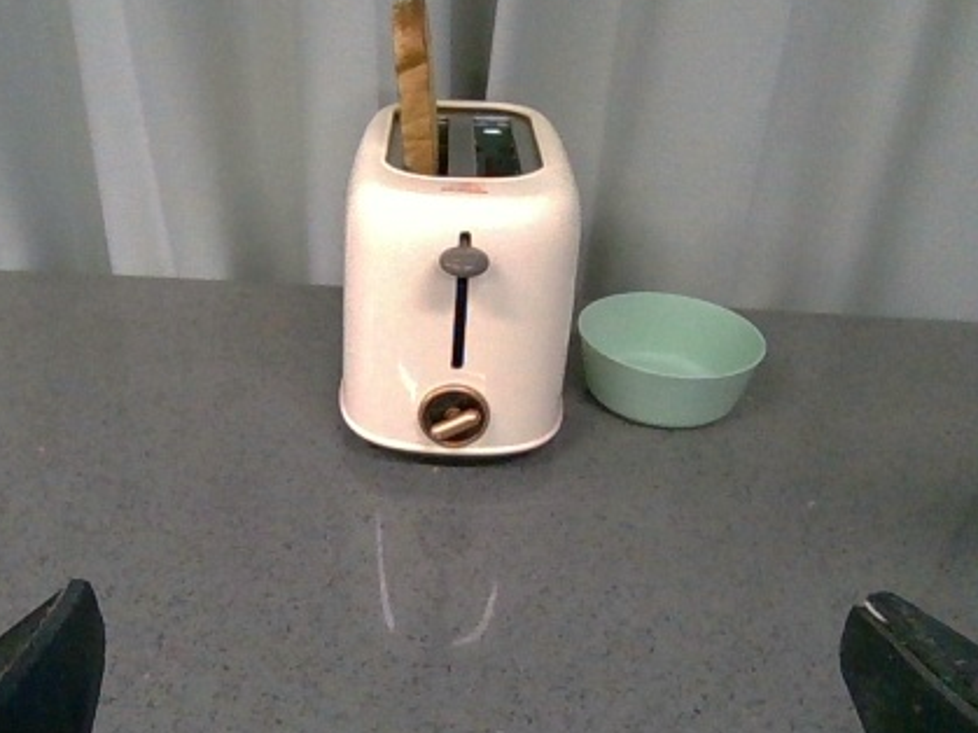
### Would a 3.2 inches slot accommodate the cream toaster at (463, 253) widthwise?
No.

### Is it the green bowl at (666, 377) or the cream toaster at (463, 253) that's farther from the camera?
The green bowl.

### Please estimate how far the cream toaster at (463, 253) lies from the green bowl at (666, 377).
17.5 centimetres.

